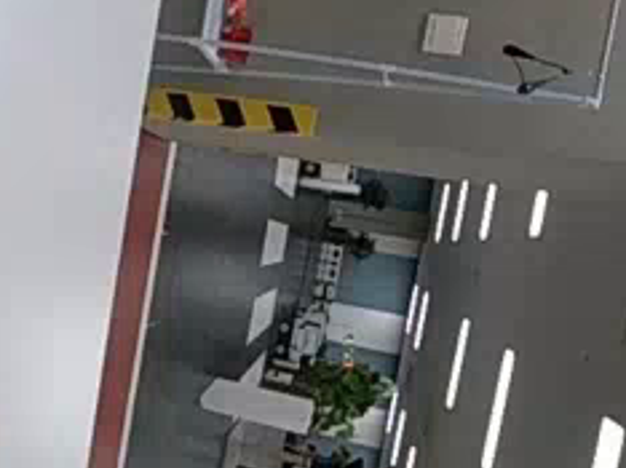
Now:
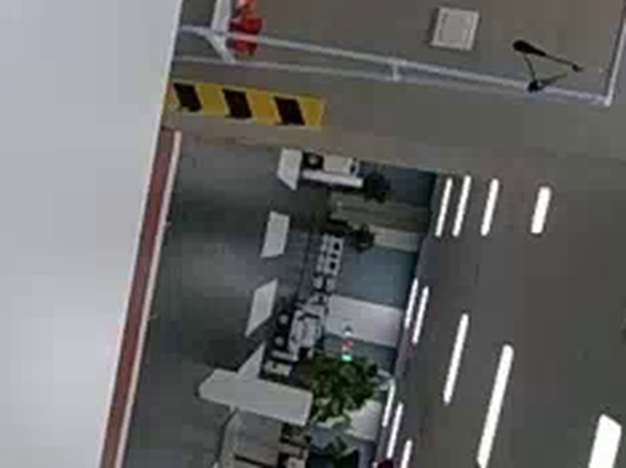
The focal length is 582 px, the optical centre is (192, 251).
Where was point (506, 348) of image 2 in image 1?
[508, 353]
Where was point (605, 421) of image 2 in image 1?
[608, 424]
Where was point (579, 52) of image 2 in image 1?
[568, 55]
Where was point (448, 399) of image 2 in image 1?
[450, 405]
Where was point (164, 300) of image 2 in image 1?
[163, 310]
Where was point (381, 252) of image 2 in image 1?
[381, 259]
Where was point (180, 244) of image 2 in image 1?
[178, 253]
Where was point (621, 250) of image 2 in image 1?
[620, 252]
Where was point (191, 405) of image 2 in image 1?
[192, 415]
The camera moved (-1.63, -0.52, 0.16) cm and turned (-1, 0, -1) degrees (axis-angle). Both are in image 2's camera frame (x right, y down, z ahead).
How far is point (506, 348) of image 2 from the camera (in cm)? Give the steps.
Same point in image 1: (508, 353)
Lens distortion: small
With the camera's turn undone = (508, 353) rotated by (1, 0, 1) degrees = (505, 348)
Disparity in x = 505 − 506 = -1 px, too small to triangulate
Depth by eye ≈ 579.9 cm
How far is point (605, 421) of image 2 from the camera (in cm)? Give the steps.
Same point in image 1: (608, 424)
Lens distortion: small
With the camera's turn undone = (608, 424) rotated by (1, 0, 1) degrees = (603, 420)
Disparity in x = 603 − 605 = -2 px, too small to triangulate
Depth by eye ≈ 340.6 cm
